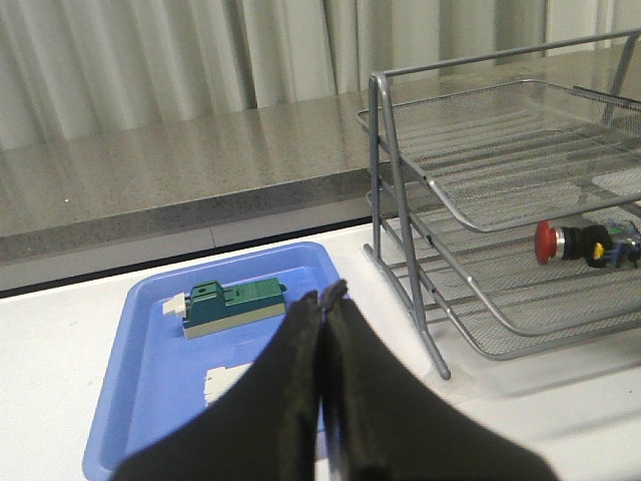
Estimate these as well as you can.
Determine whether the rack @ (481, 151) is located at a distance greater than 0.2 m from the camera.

Yes

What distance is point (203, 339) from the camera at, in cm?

56.7 cm

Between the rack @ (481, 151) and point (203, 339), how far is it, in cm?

38.3 cm

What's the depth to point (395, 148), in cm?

46.0 cm

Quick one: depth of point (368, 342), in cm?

9.3 cm

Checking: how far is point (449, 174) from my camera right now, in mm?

528 mm

